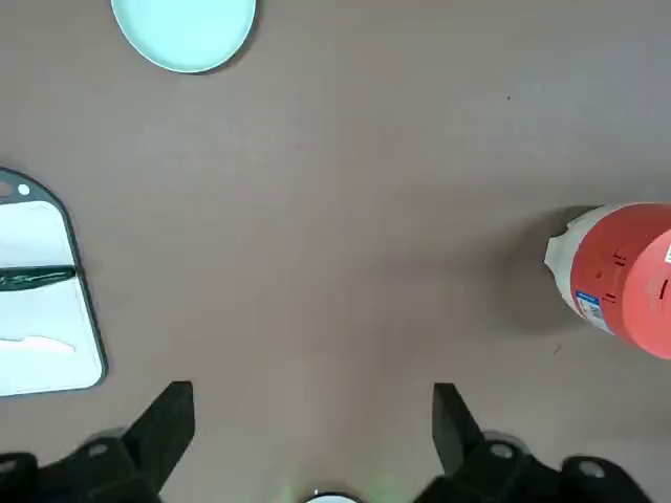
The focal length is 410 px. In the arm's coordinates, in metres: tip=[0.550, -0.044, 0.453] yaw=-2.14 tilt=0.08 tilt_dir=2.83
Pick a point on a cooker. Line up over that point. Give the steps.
Cooker: pixel (621, 276)
Spot straight below the gripper: (330, 228)
Error right in the picture ~ 0.326 m
Error up in the picture ~ -0.032 m
Picture right, in the arm's axes = (cos(yaw), sin(yaw)) = (cos(-2.14), sin(-2.14)) = (-0.539, -0.842)
Picture up, in the arm's axes = (-sin(yaw), cos(yaw)) = (0.842, -0.539)
Move = error right * picture right + error up * picture up = 0.326 * (-0.539, -0.842) + (-0.032) * (0.842, -0.539) = (-0.203, -0.257) m
New position = tip + move = (0.550, -0.044) + (-0.203, -0.257) = (0.347, -0.301) m
Distance to move = sqrt((-0.203)**2 + (-0.257)**2) = 0.328 m
Already lined up (within 0.02 m)? 0.328 >= 0.02, so no
